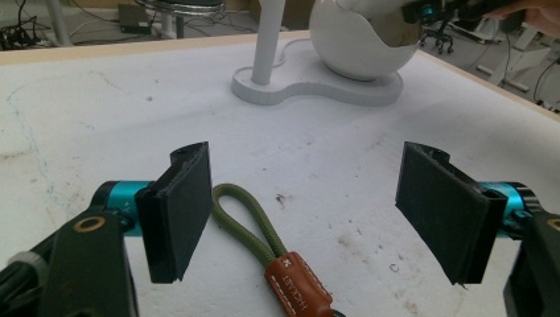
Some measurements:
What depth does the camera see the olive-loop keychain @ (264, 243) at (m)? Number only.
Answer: 0.17
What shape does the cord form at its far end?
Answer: It bends into a narrow, rounded loop, like a long teardrop.
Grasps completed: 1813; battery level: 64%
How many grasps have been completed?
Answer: 1813 grasps
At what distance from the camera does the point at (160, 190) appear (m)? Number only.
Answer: 0.07
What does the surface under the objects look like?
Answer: It is a white tabletop with scuffs, stains and small dark marks.
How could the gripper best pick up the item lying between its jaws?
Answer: Close the jaws gently across the stiffer brown part, since the cord is flexible and could shift.
